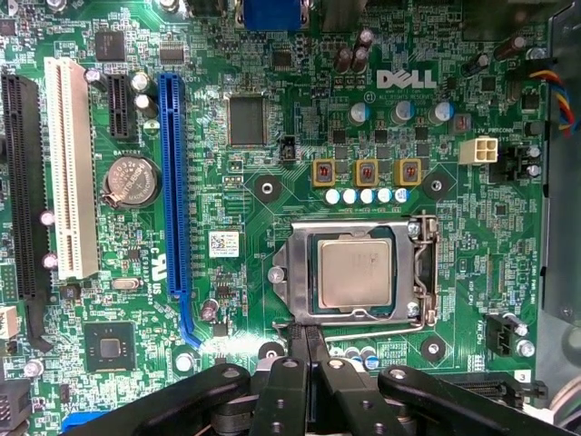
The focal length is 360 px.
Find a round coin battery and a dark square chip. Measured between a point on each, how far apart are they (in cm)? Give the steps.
Round coin battery: at (132, 179), depth ≈ 14.9 cm
Dark square chip: at (247, 120), depth ≈ 15.5 cm
Difference across the image ≈ 5.4 cm
Depth difference = 15.5 − 14.9 = 0.6 cm
Distance = √(difference across the image² + depth difference²) = √(5.4² + 0.6²) = 5.4 cm
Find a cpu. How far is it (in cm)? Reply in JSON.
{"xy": [355, 272], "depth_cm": 15.7}
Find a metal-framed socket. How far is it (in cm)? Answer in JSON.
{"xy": [289, 272], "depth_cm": 15.8}
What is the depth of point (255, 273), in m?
0.161
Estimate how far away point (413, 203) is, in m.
0.161
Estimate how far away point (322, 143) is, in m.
0.157
